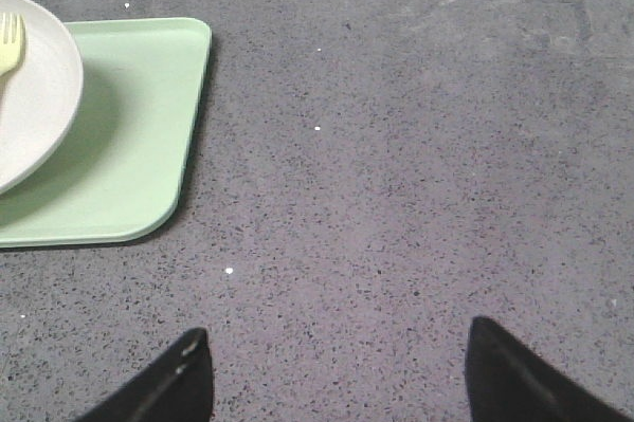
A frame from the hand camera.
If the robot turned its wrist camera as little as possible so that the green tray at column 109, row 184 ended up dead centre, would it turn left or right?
Left
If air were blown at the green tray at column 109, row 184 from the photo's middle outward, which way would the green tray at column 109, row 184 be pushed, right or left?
Left
